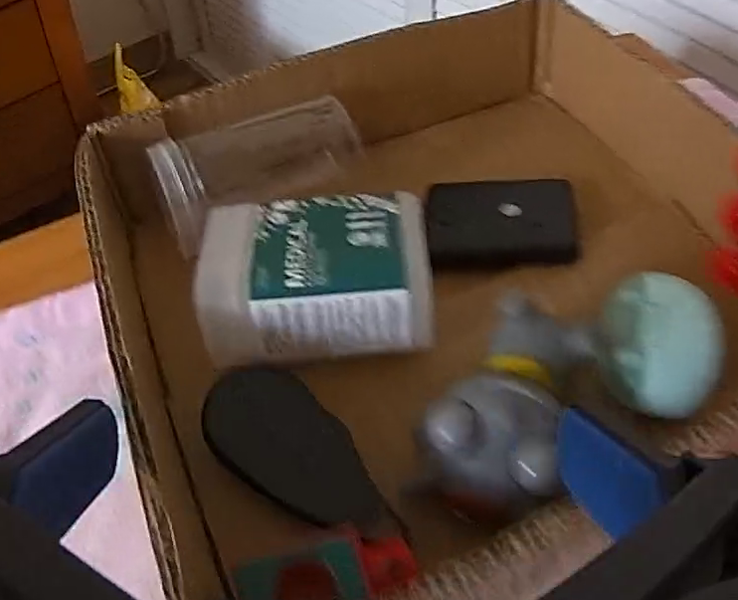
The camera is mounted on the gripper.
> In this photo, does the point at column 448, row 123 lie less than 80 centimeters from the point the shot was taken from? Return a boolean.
True
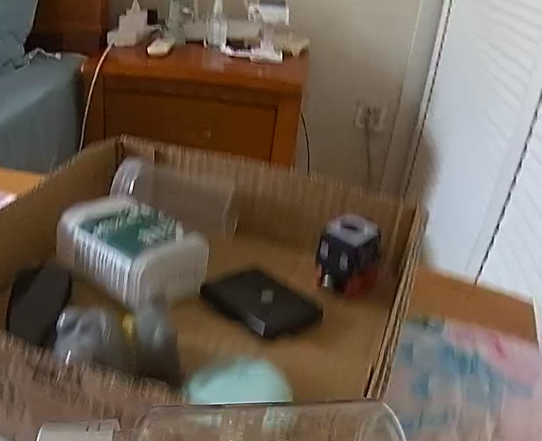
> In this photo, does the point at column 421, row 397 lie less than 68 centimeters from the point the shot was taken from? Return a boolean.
True
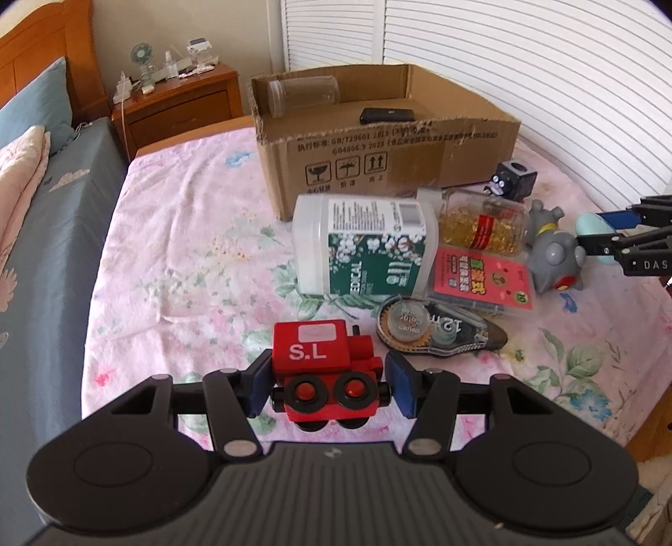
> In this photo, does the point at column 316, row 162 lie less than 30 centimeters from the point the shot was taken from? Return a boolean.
True
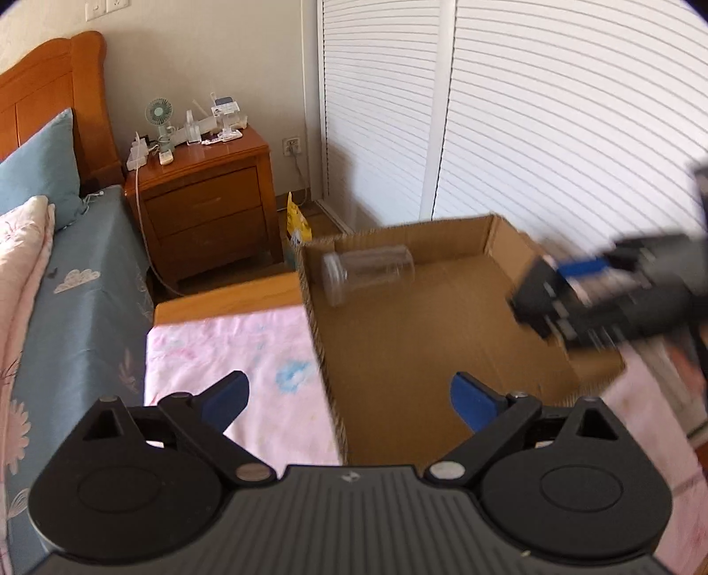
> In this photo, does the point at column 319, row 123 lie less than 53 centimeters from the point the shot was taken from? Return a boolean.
False
